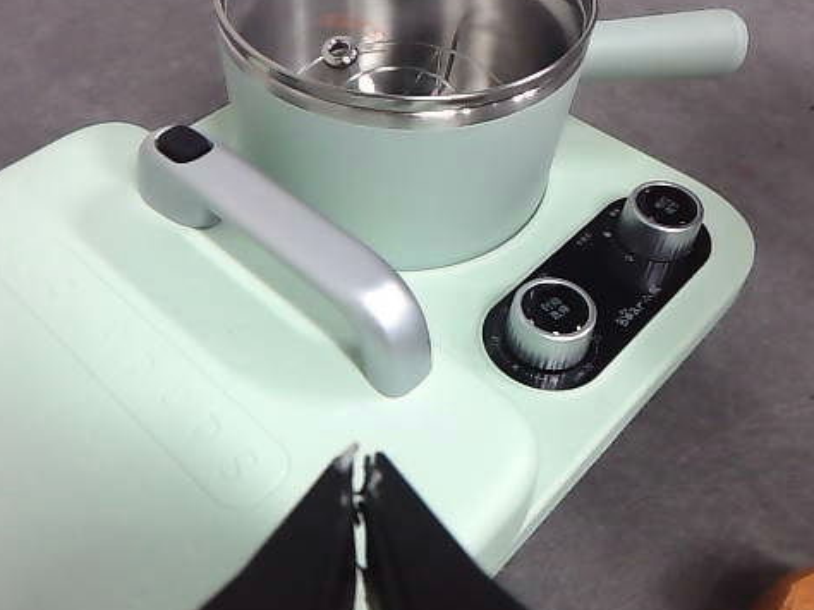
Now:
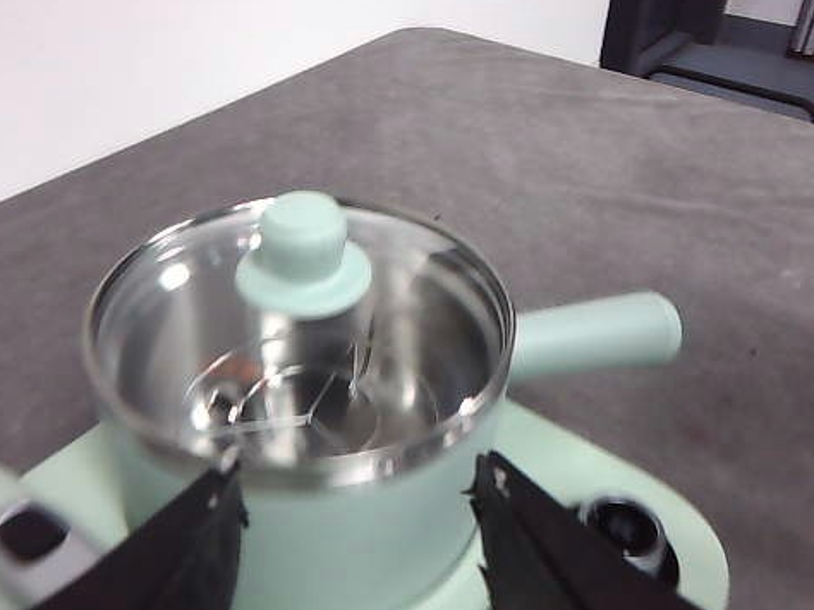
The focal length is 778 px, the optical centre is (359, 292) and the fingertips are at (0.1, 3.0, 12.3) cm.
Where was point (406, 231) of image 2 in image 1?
out of view
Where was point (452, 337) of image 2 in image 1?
[531, 46]
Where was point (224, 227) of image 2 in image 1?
out of view
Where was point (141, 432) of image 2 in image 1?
[272, 69]
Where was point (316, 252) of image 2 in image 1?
out of view
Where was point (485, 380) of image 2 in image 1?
[561, 55]
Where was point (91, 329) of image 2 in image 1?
out of view
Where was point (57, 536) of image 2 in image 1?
[205, 147]
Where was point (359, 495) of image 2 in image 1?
[444, 134]
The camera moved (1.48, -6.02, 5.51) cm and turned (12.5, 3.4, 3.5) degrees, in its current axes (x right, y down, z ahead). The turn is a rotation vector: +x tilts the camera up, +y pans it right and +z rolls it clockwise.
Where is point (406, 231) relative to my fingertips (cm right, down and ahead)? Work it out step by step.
Match in image 1: out of view, so can't triangulate
Estimated depth: about 34.1 cm
Right of the camera = (x - centre x) * depth / focal length = (406 - 359) * 34.1 / 778 = 2.1 cm
Down from the camera = (y - centre y) * depth / focal length = (231 - 292) * 34.1 / 778 = -2.7 cm
From the fingertips = (right, down, depth) - fingertips = (2.1, -2.7, 34.1) - (0.1, 3.0, 12.3) = (2.0, -5.7, 21.8) cm
Between the fingers? no
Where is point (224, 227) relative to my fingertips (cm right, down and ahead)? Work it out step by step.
Match in image 1: out of view, so can't triangulate
Estimated depth: about 33.6 cm
Right of the camera = (x - centre x) * depth / focal length = (224 - 359) * 33.6 / 778 = -5.8 cm
Down from the camera = (y - centre y) * depth / focal length = (227 - 292) * 33.6 / 778 = -2.8 cm
From the fingertips = (right, down, depth) - fingertips = (-5.8, -2.8, 33.6) - (0.1, 3.0, 12.3) = (-5.9, -5.8, 21.3) cm
Between the fingers? no
